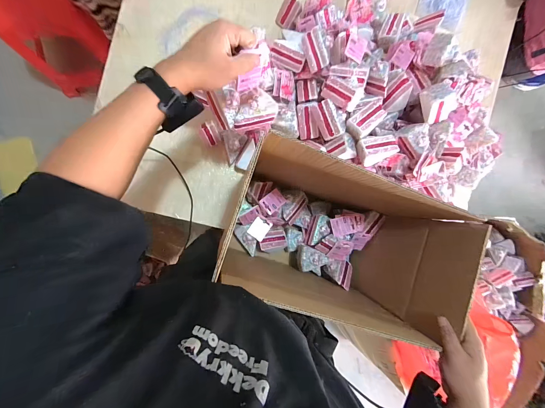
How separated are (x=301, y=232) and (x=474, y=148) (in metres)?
0.566

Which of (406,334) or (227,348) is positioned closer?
(227,348)

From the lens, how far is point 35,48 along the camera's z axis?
1067mm

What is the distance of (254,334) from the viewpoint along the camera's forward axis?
0.239 metres

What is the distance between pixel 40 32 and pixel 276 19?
102.5cm

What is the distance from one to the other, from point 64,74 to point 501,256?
2132mm

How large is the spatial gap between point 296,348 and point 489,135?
2.654ft

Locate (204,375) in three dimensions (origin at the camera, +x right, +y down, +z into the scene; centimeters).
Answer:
(-4.7, 12.0, 17.9)

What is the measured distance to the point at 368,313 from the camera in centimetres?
46.6

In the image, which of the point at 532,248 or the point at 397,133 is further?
the point at 532,248

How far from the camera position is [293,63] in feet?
2.157

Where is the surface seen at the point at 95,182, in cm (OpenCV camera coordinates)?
(-21.9, -2.6, 31.7)

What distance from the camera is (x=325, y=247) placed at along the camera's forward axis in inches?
25.69

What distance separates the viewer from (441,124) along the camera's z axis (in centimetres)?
65.6

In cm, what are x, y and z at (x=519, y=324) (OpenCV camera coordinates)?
(114.0, 55.5, 118.1)

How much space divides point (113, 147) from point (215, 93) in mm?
209

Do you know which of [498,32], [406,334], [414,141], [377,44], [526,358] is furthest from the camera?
[526,358]

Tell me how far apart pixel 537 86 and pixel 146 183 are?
5.424 ft

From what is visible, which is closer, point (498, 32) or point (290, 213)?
point (290, 213)

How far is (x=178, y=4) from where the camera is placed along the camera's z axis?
710mm

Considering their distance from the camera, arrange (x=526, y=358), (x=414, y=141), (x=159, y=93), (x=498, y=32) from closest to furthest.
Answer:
1. (x=159, y=93)
2. (x=414, y=141)
3. (x=498, y=32)
4. (x=526, y=358)

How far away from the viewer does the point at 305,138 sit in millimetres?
702

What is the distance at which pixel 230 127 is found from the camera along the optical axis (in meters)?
0.482
